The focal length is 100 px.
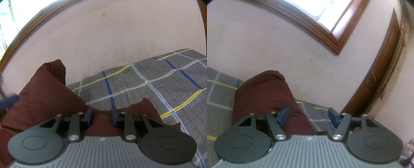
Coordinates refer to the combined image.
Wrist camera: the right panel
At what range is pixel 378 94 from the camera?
1017 mm

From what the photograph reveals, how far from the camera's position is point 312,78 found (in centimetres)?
55.1

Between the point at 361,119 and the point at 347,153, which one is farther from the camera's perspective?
the point at 361,119

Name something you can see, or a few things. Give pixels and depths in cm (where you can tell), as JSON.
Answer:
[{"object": "window", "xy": [331, 11]}, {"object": "wooden door", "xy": [379, 72], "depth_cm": 93.0}, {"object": "maroon garment", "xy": [263, 98]}, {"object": "pale wall", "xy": [271, 42], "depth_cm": 35.2}]

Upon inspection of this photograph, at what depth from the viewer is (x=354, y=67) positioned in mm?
698

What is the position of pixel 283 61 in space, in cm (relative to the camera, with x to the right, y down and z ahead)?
(-12.4, -12.0, 42.2)

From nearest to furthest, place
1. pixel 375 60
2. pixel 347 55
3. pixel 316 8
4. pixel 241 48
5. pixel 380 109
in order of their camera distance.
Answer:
pixel 241 48
pixel 316 8
pixel 347 55
pixel 375 60
pixel 380 109

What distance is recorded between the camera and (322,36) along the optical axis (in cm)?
45.0

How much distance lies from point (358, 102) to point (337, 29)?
827 mm

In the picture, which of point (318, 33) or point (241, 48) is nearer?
point (241, 48)

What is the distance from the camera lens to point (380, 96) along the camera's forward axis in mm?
999

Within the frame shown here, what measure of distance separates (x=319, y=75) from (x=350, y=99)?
50.6cm

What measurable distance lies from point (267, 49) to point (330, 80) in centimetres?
43.5

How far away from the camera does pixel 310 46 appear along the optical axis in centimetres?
44.4

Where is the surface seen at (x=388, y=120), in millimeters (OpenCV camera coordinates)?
(1141, 491, 1006)

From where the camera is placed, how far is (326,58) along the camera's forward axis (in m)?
0.533

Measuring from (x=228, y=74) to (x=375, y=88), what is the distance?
140.2 centimetres

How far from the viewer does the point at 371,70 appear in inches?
32.97
